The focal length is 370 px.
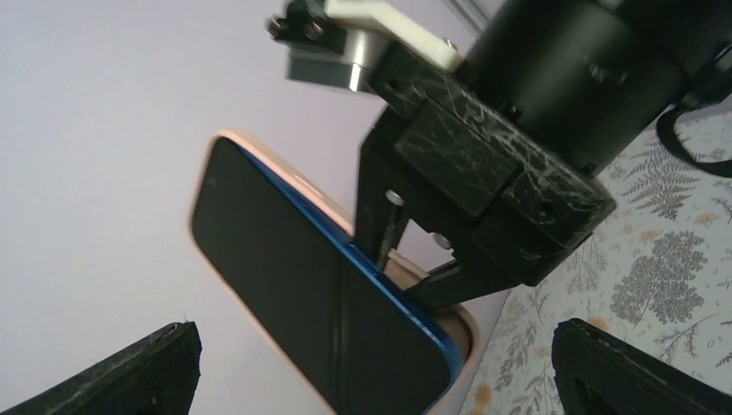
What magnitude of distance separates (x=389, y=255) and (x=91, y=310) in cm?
34.9

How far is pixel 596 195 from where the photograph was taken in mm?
75

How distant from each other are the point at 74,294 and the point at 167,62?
0.252m

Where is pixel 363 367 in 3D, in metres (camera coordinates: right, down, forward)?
(-0.001, 0.064, 0.147)

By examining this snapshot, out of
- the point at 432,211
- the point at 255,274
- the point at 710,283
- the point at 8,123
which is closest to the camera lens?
the point at 432,211

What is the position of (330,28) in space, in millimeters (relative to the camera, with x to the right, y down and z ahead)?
(-13, -64, 134)

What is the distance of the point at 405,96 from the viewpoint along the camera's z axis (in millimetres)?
91

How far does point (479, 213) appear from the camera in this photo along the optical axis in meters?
0.090

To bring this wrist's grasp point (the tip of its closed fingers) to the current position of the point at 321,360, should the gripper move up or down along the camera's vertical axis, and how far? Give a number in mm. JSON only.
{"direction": "down", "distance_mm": 32}

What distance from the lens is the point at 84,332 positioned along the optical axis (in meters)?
0.347

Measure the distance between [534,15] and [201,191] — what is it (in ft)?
0.531

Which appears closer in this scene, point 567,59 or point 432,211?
point 567,59

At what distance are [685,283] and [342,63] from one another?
0.472 metres

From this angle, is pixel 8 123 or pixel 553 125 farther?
pixel 8 123

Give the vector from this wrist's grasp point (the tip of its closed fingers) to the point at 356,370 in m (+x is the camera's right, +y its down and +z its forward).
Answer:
(-0.006, 0.031, 0.055)

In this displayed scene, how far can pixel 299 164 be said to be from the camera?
457 mm

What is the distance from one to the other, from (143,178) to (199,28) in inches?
7.20

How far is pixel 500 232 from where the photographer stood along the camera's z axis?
91 millimetres

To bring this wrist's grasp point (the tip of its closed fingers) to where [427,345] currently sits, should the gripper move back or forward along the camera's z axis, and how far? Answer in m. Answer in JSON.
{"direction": "forward", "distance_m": 0.034}

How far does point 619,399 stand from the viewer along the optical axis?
2.78 inches

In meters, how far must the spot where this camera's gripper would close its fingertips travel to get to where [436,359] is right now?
0.044

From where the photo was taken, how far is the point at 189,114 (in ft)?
1.340

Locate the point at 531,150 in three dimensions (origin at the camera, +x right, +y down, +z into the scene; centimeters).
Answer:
(3.5, -1.2, 7.9)

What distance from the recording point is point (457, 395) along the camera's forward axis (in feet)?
1.801

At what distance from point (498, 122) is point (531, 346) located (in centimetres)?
51.3

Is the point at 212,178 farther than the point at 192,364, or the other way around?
the point at 212,178

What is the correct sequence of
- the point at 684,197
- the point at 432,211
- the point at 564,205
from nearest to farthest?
the point at 564,205 → the point at 432,211 → the point at 684,197
